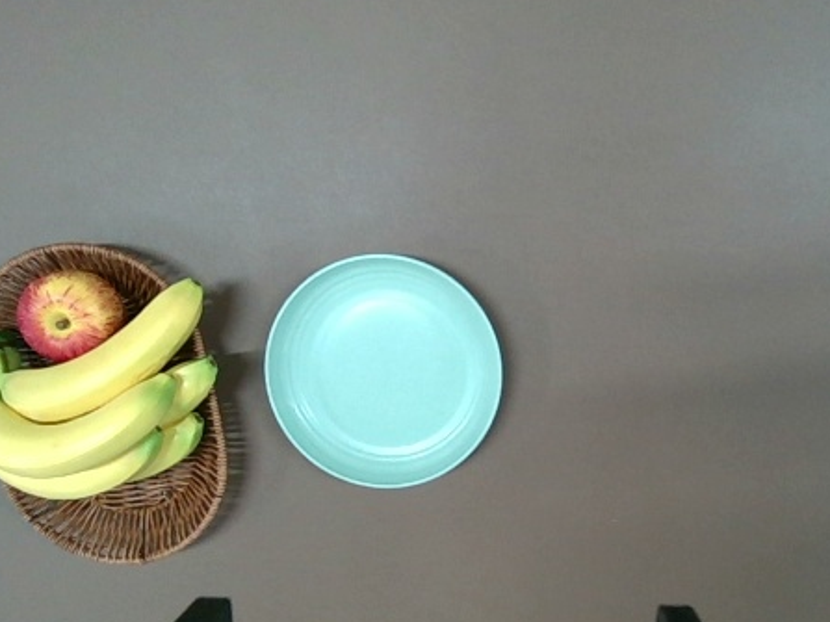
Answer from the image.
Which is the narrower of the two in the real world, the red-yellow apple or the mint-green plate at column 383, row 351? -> the red-yellow apple
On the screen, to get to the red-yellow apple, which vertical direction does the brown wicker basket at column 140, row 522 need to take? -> up
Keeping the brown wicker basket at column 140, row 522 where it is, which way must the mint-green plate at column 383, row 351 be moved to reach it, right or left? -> left
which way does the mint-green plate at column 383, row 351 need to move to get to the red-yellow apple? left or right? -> left
